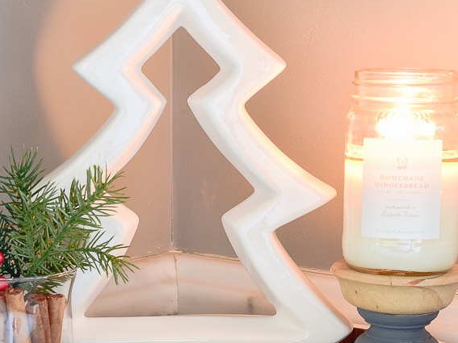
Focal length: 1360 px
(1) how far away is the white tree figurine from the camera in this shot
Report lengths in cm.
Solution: 87.1
